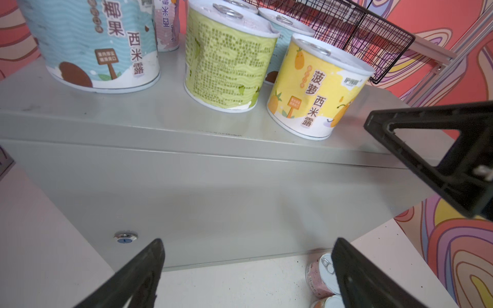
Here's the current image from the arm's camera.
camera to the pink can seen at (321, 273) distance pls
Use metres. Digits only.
0.373

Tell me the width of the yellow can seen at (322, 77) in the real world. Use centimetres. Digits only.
6.7

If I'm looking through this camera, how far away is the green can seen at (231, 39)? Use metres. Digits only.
0.117

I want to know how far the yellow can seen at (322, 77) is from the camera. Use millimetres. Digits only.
131

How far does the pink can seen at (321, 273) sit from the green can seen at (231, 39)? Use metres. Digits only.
0.442

